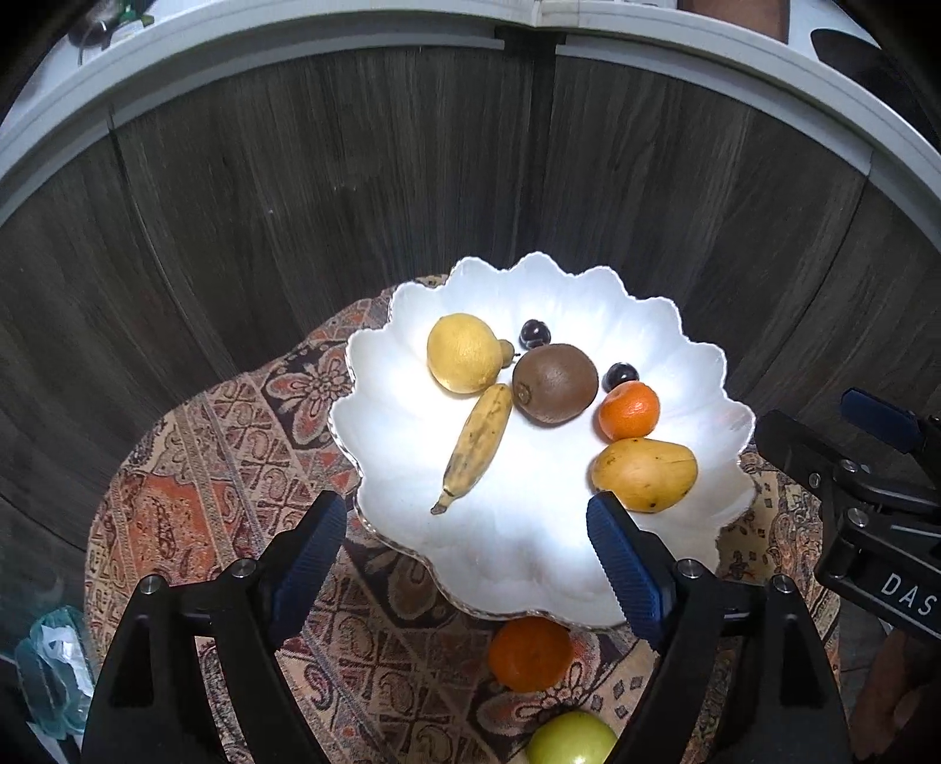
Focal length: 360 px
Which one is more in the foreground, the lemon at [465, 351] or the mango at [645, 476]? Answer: The mango.
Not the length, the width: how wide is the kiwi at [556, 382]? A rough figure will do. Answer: 6 cm.
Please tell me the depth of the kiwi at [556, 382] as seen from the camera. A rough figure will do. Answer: 24 cm.
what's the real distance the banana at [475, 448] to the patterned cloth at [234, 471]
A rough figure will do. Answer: 19 cm.
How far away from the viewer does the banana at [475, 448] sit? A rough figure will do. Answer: 22 cm.
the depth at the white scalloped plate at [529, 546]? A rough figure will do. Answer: 21 cm.
